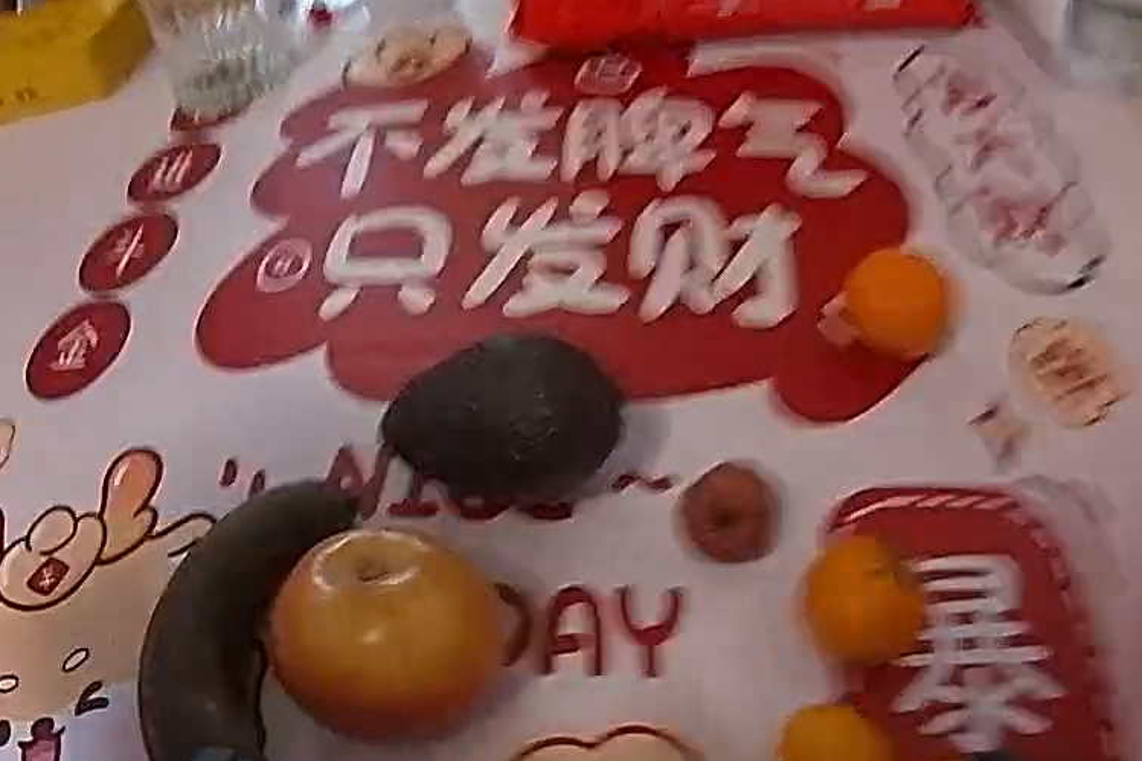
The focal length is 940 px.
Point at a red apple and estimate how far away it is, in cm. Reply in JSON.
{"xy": [388, 632], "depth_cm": 23.8}
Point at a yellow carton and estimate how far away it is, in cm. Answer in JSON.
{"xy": [28, 66], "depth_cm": 49.1}
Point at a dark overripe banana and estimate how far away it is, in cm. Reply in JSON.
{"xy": [218, 641], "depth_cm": 26.9}
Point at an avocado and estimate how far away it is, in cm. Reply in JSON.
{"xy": [503, 409], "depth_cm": 28.8}
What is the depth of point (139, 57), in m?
0.541
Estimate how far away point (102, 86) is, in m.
0.510
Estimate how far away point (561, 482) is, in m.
0.297
